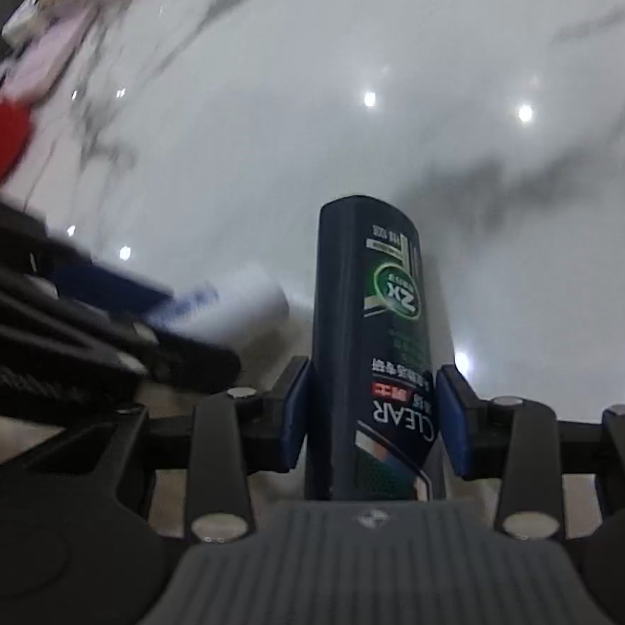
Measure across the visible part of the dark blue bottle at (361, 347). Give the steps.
Real size ≈ 3.2 cm
Edge pixels: (311, 346), (430, 350)
Size in pixels = √((430 − 311)² + (350 − 346)²) = 119 px
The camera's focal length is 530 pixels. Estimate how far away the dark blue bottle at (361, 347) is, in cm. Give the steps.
Distance from the camera = focal length × real size ÷ size in pixels = 530 × 3.2 ÷ 119 = 14.3 cm
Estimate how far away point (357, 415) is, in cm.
12.0
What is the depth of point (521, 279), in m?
0.192
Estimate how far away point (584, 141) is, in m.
0.209
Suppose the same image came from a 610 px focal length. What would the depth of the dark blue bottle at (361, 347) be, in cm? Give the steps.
Distance from the camera = focal length × real size ÷ size in pixels = 610 × 3.2 ÷ 119 = 16.4 cm
